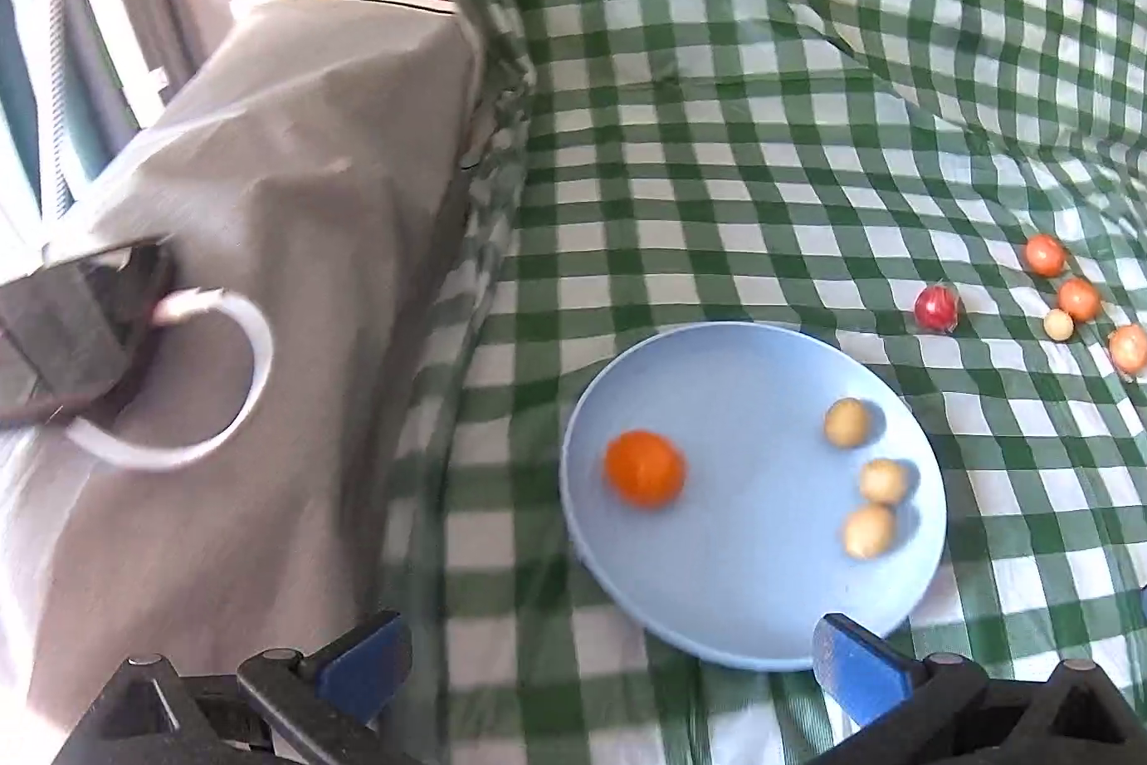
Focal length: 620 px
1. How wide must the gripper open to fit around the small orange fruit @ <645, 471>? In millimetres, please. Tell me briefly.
Approximately 40 millimetres.
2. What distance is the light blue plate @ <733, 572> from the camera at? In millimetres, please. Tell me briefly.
That's 286 millimetres.
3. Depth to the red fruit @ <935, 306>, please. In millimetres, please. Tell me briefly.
Roughly 375 millimetres from the viewpoint.
